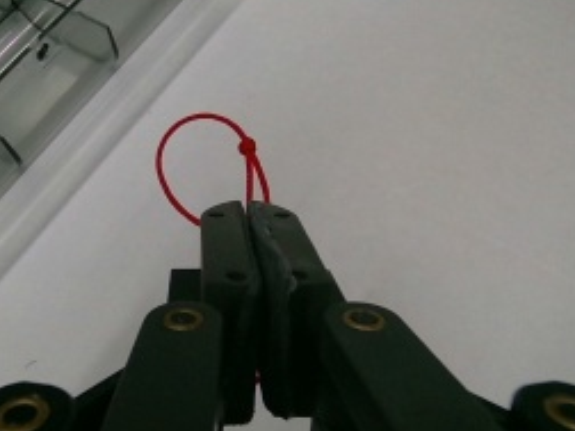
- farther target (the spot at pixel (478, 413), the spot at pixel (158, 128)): the spot at pixel (158, 128)
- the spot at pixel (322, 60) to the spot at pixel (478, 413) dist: 17.5 centimeters
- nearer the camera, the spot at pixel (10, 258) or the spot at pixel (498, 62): the spot at pixel (10, 258)
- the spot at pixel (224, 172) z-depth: 18.7 centimeters
